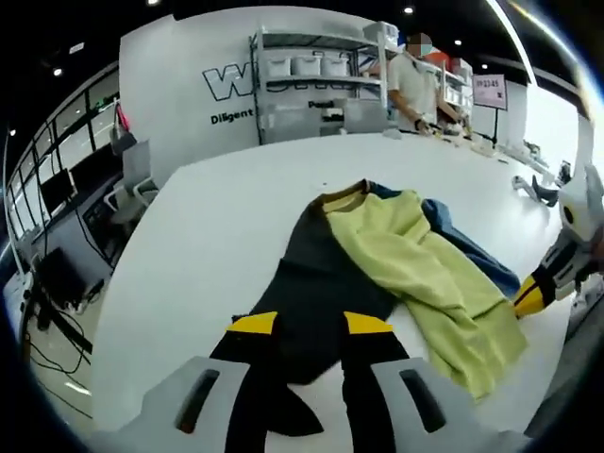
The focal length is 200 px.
Distance of pixel (420, 314) from the lens? -> 16.2 cm
Could you figure out which of pixel (172, 78) and the person at (416, 79) is farther away? -> Pixel (172, 78)
Pixel (411, 276) further away than pixel (323, 97)? -> No
Tell me the distance from the camera to pixel (148, 272). -> 24.7 cm
Determine whether pixel (360, 266) is positioned farther from the camera than pixel (430, 185). -> No
Length of the straight line joining the person at (416, 79) and pixel (420, 314)? -> 155.6 cm
